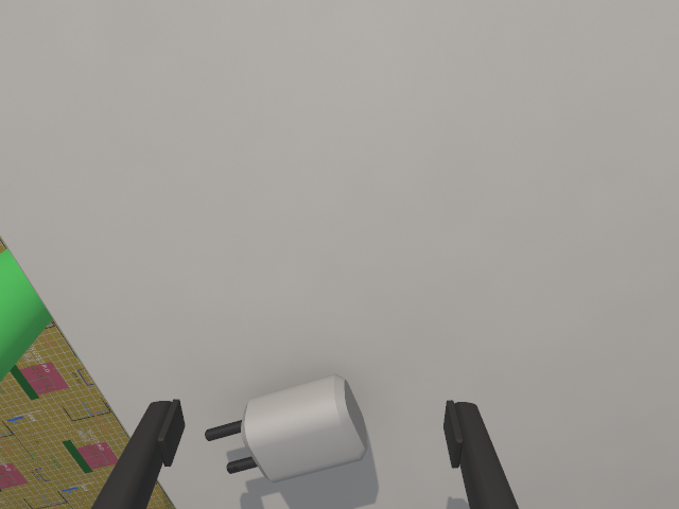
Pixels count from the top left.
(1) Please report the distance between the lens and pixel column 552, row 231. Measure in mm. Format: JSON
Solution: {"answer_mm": 170}
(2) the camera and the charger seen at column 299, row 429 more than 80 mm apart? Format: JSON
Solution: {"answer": true}
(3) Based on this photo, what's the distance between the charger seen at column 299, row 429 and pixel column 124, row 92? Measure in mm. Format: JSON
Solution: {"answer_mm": 122}
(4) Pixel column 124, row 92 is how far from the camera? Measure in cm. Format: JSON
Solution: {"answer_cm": 14.8}
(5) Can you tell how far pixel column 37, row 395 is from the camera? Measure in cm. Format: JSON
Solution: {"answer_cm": 116.0}
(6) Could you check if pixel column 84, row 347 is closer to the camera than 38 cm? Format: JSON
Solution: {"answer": true}
